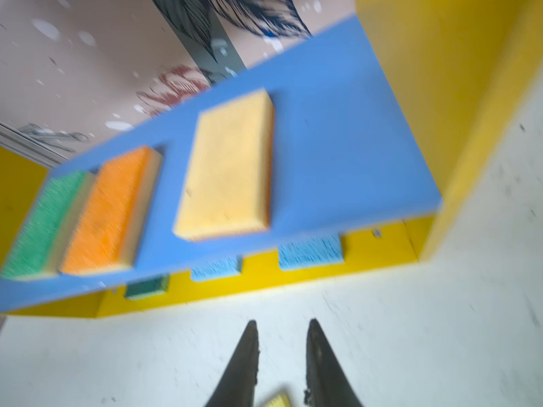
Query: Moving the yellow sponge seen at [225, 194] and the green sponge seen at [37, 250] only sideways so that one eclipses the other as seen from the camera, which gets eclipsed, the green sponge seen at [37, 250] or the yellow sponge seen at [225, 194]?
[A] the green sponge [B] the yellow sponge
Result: A
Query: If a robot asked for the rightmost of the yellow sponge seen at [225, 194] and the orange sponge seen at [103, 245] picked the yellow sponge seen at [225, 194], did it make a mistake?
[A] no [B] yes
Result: A
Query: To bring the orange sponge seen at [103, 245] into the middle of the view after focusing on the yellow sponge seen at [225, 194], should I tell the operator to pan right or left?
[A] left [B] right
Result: A
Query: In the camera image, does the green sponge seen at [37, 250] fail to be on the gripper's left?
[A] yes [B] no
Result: B
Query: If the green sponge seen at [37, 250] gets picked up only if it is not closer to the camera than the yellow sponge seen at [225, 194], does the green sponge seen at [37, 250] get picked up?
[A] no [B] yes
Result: B
